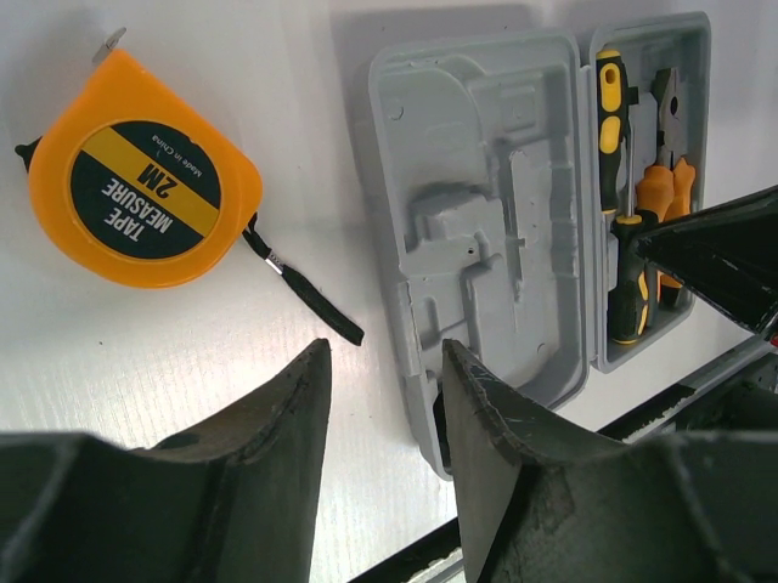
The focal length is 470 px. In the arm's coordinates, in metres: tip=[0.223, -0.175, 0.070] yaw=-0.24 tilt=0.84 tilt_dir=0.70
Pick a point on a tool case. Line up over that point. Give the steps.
Tool case: at (477, 128)
Spot straight below the gripper: (308, 310)
Gap right in the image ≈ 0.087 m
Gap up in the image ≈ 0.076 m
Image right, in the arm's axes = (cos(yaw), sin(yaw)) = (cos(-0.24), sin(-0.24)) = (0.971, -0.238)
Image up, in the arm's axes = (-sin(yaw), cos(yaw)) = (0.238, 0.971)
Move = gap right * image right + gap up * image up = 0.087 * (0.971, -0.238) + 0.076 * (0.238, 0.971) = (0.103, 0.053) m
Target = tip + move = (0.223, -0.175) + (0.103, 0.053) = (0.326, -0.122) m
Distance to move = sqrt(0.103^2 + 0.053^2) = 0.116 m
Lined up already (within 0.02 m)? 0.116 >= 0.02, so no
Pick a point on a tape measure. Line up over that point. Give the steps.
Tape measure: at (144, 194)
Spot straight below the gripper: (308, 310)
Gap right in the image ≈ -0.058 m
Gap up in the image ≈ 0.049 m
Image right, in the arm's axes = (cos(yaw), sin(yaw)) = (cos(-0.24), sin(-0.24)) = (0.971, -0.238)
Image up, in the arm's axes = (-sin(yaw), cos(yaw)) = (0.238, 0.971)
Move = gap right * image right + gap up * image up = -0.058 * (0.971, -0.238) + 0.049 * (0.238, 0.971) = (-0.045, 0.061) m
Target = tip + move = (0.223, -0.175) + (-0.045, 0.061) = (0.178, -0.114) m
Distance to move = sqrt((-0.045)^2 + 0.061^2) = 0.076 m
Lined up already (within 0.02 m)? 0.076 >= 0.02, so no
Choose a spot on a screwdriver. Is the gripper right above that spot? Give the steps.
Screwdriver: at (612, 73)
Spot straight below the gripper: (308, 310)
Gap right in the image ≈ 0.161 m
Gap up in the image ≈ 0.105 m
Image right, in the arm's axes = (cos(yaw), sin(yaw)) = (cos(-0.24), sin(-0.24)) = (0.971, -0.238)
Image up, in the arm's axes = (-sin(yaw), cos(yaw)) = (0.238, 0.971)
Move = gap right * image right + gap up * image up = 0.161 * (0.971, -0.238) + 0.105 * (0.238, 0.971) = (0.181, 0.064) m
Target = tip + move = (0.223, -0.175) + (0.181, 0.064) = (0.404, -0.111) m
Distance to move = sqrt(0.181^2 + 0.064^2) = 0.192 m
Lined up (within 0.02 m)? 0.192 >= 0.02, so no
